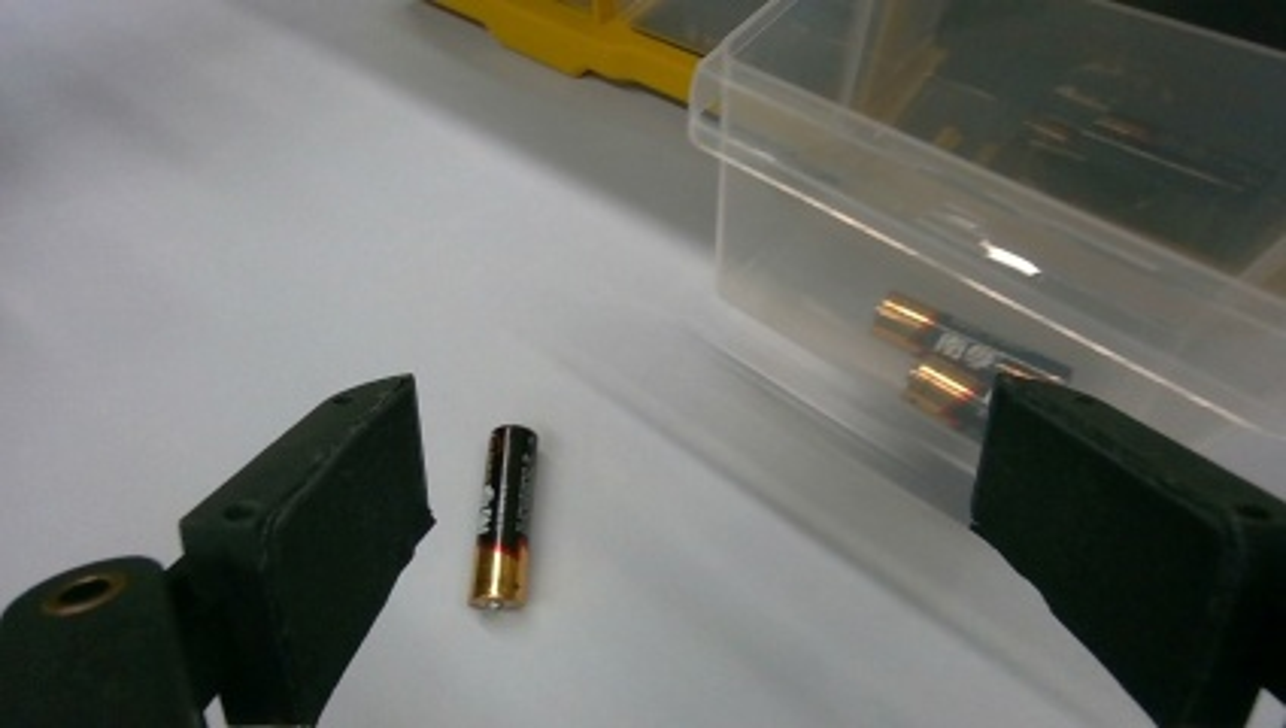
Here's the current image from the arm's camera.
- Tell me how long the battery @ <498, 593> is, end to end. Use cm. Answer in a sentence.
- It's 5cm long.
